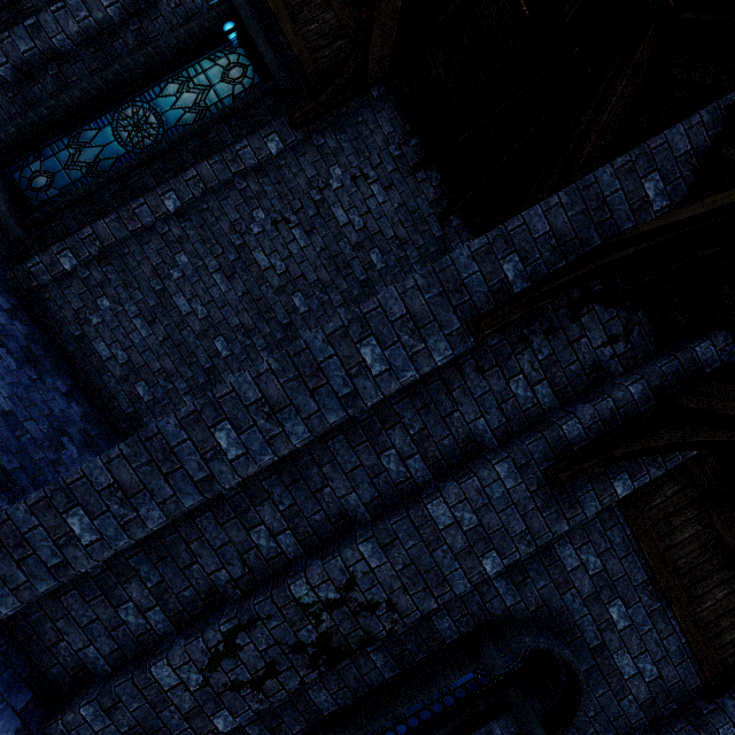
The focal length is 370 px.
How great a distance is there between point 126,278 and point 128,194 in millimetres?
1444

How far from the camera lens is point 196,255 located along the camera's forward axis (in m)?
6.22

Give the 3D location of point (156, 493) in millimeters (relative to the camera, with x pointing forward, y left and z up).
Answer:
(3268, 1874, -1118)

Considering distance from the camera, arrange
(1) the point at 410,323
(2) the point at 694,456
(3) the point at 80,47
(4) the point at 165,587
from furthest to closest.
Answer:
(3) the point at 80,47
(2) the point at 694,456
(4) the point at 165,587
(1) the point at 410,323

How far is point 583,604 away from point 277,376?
13.5 feet

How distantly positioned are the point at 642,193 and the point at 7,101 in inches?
362

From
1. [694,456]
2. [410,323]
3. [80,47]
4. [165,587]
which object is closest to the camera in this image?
[410,323]

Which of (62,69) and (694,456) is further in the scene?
(62,69)

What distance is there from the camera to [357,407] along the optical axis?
3.33 metres

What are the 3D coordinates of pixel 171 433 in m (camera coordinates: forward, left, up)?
(3.23, 1.72, -0.58)

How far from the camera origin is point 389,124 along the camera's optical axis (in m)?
6.26

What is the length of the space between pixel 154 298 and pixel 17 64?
405cm

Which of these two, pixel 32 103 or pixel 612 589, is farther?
pixel 32 103

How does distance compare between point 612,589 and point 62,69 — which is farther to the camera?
point 62,69

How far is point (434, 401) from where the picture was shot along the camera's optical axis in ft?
12.1

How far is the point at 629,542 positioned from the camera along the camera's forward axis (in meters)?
3.97

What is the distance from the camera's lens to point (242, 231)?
20.5ft

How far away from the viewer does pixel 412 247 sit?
255 inches

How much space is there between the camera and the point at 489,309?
3260mm

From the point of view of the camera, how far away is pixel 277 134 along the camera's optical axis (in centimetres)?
608

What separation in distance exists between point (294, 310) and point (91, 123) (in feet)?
15.5

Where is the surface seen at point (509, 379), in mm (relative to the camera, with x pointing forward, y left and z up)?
(3711, -1432, -122)

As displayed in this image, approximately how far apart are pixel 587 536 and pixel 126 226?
7.82m
